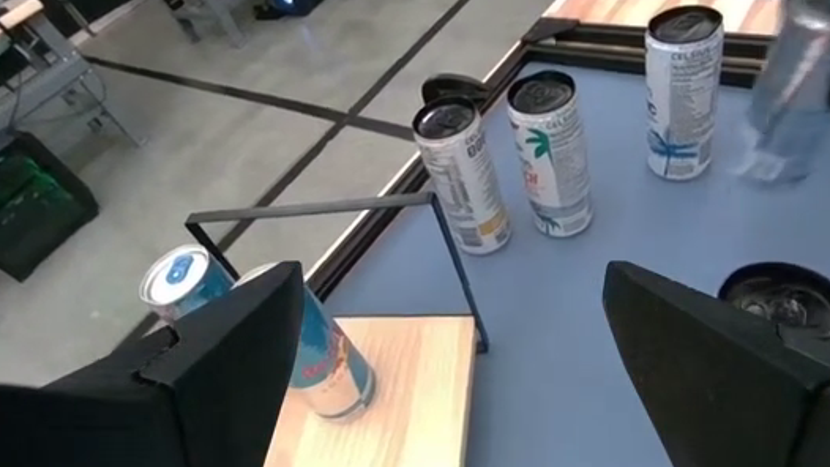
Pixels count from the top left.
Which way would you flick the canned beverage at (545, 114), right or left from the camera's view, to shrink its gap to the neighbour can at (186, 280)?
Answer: Left
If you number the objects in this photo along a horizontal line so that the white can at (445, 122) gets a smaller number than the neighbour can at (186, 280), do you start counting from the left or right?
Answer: Right
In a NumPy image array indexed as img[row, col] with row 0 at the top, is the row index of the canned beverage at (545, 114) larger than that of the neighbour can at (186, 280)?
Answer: No
